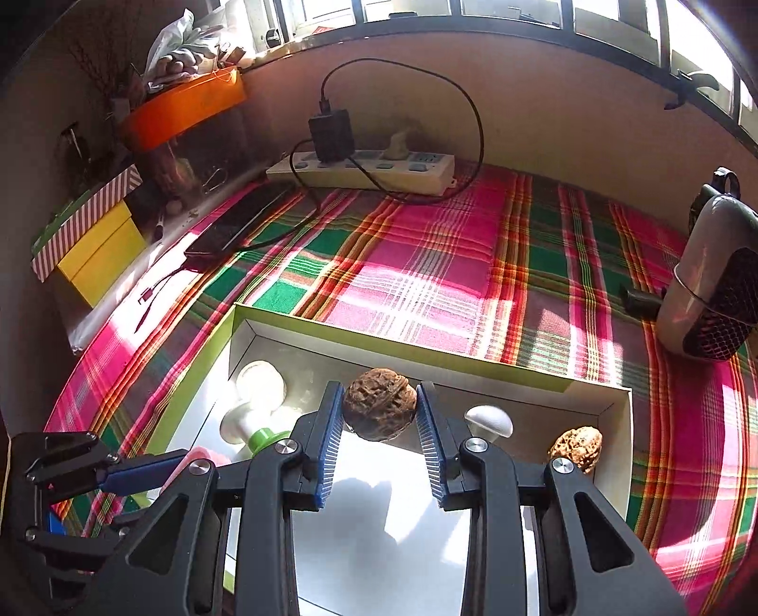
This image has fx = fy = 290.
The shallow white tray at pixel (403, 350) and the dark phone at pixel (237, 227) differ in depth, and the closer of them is the shallow white tray.
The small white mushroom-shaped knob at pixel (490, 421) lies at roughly 12.1 centimetres from the camera.
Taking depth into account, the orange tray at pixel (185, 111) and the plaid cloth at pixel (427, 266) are 42.0 centimetres apart.
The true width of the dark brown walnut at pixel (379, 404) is 3.0 centimetres.
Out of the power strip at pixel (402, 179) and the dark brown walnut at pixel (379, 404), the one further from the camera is the power strip.
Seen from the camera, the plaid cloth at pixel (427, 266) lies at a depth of 22.5 centimetres.
